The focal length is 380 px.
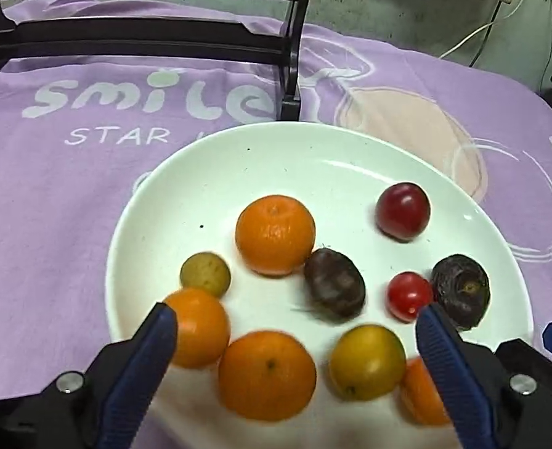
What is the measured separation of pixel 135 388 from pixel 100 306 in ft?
0.41

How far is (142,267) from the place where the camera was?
0.642ft

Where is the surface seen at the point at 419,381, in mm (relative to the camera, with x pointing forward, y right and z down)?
(161, 67, 76)

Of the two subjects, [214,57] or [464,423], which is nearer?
[464,423]

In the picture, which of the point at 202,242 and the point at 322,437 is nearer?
the point at 322,437

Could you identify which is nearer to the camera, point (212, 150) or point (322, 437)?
point (322, 437)

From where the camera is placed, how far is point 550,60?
0.93m

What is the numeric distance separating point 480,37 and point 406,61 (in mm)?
709

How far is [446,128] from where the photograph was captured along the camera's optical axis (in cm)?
34.3

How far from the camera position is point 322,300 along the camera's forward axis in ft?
0.64

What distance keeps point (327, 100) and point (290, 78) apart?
0.207ft

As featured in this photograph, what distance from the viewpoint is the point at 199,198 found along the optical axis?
24.2 centimetres

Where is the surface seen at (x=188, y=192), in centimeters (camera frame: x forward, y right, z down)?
(23.8, -5.6, -2.0)

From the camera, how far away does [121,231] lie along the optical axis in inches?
7.51

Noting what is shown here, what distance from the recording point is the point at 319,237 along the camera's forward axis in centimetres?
24.9

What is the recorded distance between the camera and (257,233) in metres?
0.20

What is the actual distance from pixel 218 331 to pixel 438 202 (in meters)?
0.19
